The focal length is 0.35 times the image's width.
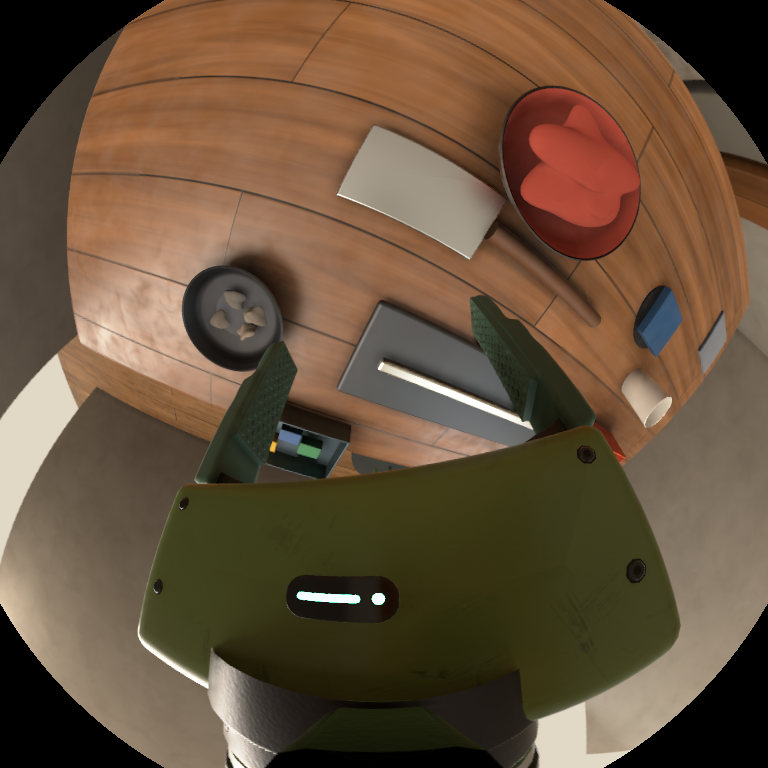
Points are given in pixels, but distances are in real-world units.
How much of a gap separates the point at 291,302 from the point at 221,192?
144mm

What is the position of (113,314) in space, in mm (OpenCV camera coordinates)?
(-403, -103, 240)

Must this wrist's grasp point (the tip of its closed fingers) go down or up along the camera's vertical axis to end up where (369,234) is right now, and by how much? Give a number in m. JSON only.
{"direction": "up", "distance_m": 0.112}

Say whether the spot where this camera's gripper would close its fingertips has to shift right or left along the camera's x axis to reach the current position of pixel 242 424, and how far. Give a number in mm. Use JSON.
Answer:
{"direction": "left", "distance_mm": 52}

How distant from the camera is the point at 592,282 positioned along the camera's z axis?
24.1 cm

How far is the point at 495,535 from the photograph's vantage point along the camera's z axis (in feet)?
0.113

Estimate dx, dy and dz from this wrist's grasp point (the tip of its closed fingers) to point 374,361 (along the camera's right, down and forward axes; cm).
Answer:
(-0.7, 0.2, 15.6)

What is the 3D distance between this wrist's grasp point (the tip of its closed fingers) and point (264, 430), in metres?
0.077

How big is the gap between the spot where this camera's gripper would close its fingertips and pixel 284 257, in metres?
0.162

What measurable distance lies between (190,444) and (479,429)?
1849 mm

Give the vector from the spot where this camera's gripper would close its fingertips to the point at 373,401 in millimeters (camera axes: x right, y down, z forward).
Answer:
(-9, 49, 195)

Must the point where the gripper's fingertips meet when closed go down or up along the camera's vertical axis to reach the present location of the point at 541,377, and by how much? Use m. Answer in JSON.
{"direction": "down", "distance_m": 0.025}

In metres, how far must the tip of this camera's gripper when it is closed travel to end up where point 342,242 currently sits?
0.139

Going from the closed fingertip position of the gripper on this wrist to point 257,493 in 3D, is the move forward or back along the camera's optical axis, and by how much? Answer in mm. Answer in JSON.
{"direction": "back", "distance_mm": 92}

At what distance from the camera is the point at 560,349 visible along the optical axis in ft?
0.997

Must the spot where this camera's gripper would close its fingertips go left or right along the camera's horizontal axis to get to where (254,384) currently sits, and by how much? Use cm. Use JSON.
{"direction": "left", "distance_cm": 5.6}

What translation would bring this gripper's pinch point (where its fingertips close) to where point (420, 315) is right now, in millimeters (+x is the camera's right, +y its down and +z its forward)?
(43, -46, 133)

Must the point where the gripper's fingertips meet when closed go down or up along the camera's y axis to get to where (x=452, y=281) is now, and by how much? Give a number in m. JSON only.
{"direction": "up", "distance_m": 0.077}

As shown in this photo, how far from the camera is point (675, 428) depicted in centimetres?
82.0

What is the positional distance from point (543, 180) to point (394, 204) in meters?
0.129
